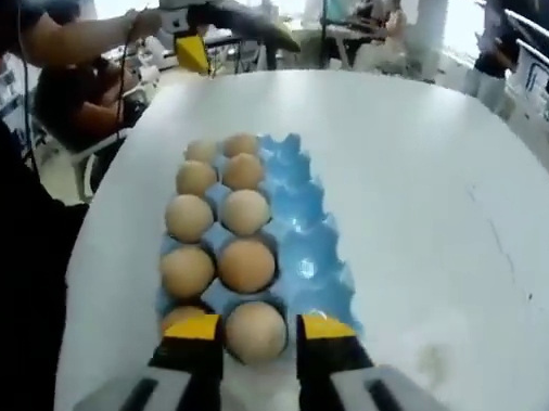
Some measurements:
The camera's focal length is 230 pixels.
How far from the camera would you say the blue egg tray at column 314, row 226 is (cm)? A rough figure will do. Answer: 18 centimetres
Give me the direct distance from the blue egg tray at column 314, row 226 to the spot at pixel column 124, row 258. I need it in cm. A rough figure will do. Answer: 19 centimetres
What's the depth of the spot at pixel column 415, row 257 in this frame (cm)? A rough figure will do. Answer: 19 centimetres
